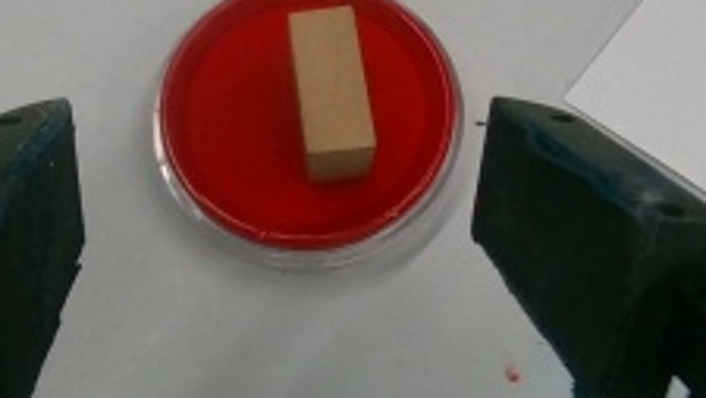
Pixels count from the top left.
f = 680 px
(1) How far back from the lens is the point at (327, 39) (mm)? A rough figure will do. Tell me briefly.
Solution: Looks like 155 mm.
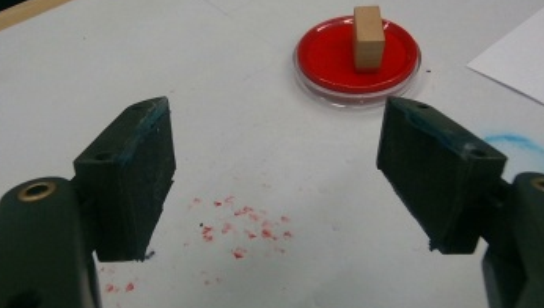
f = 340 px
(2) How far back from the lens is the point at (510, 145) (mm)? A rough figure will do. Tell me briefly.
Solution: Looks like 184 mm.
